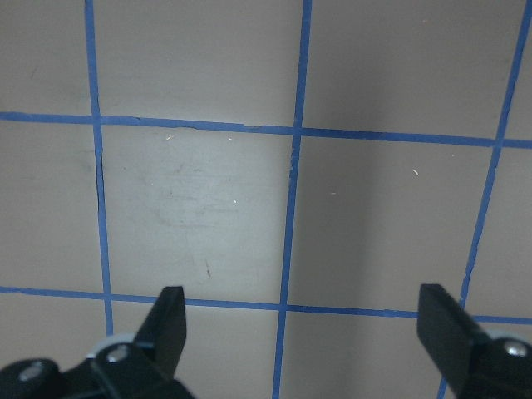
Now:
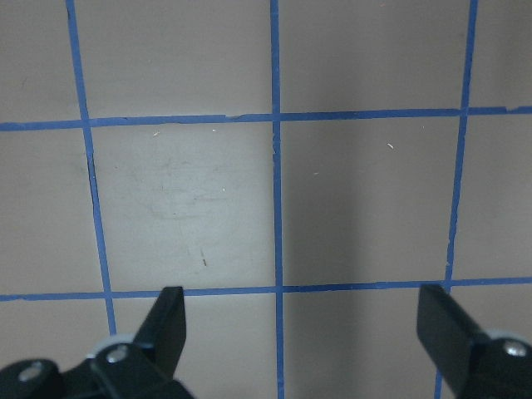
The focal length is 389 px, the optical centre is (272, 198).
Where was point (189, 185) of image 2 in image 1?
[199, 194]
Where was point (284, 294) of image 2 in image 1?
[287, 313]
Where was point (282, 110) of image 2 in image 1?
[304, 125]
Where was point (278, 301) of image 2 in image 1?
[280, 319]
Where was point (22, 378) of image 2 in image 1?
on the gripper
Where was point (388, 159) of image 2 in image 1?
[411, 185]
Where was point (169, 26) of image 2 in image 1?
[192, 25]
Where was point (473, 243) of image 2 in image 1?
[490, 279]
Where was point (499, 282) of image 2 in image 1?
[512, 321]
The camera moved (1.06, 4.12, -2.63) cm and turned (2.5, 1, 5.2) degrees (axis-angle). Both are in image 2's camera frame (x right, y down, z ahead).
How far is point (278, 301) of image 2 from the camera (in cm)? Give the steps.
Same point in image 1: (280, 319)
Lens distortion: small
Corrected for the turn = (280, 319) rotated by (-2.5, -1, -5.2) degrees = (285, 337)
Shift in y = 337 - 301 = 36 px
Pixels from centre = 337 - 198 = 139 px
Depth = (focal length * move down - pixels from centre * move ahead) / shift = (389 * 4.12 - 139 * (-2.63)) / 36 = (1602.68 - (-365.57)) / 36 = 1968.25 / 36 = 54.7 cm
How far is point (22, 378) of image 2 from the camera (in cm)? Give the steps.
Same point in image 1: it moves with the camera, so can't triangulate
Depth by eye: about 8.9 cm
